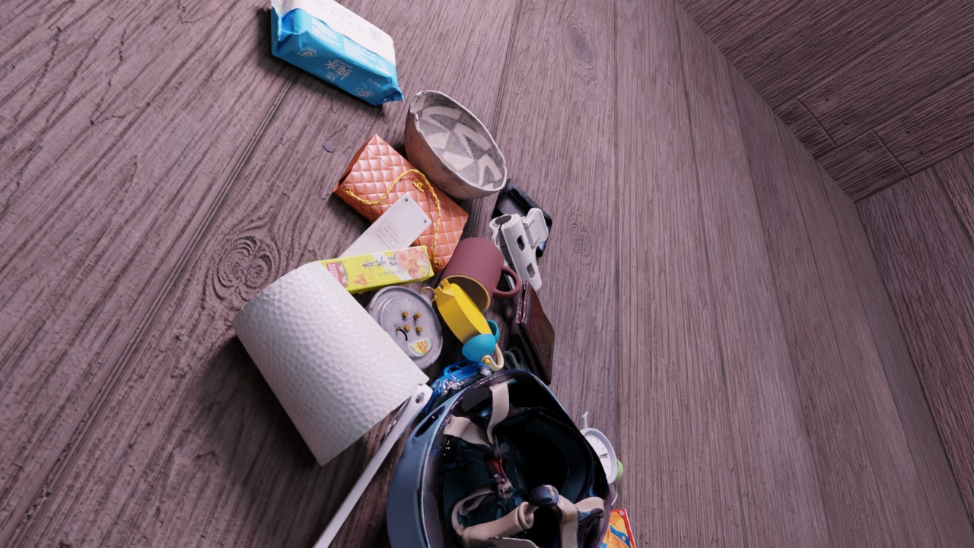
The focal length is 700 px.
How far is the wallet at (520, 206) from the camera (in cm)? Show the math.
Endpoints: (496, 200), (546, 243)
Actual span ≈ 10.8 cm
Span in pixels = √((546 − 496)² + (243 − 200)²) = 66 px
Depth = focal length × actual span / span in pixels = 700 × 10.8 / 66 = 114.5 cm
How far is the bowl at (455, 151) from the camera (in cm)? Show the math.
Endpoints: (408, 107), (501, 189)
Actual span ≈ 18.1 cm
Span in pixels = √((501 − 408)² + (189 − 107)²) = 124 px
Depth = focal length × actual span / span in pixels = 700 × 18.1 / 124 = 102.2 cm
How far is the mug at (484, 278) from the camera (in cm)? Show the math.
Endpoints: (456, 246), (517, 294)
Actual span ≈ 10.5 cm
Span in pixels = √((517 − 456)² + (294 − 246)²) = 78 px
Depth = focal length × actual span / span in pixels = 700 × 10.5 / 78 = 94.2 cm
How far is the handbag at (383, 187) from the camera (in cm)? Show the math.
Endpoints: (351, 160), (457, 245)
Actual span ≈ 18.0 cm
Span in pixels = √((457 − 351)² + (245 − 160)²) = 136 px
Depth = focal length × actual span / span in pixels = 700 × 18.0 / 136 = 92.6 cm
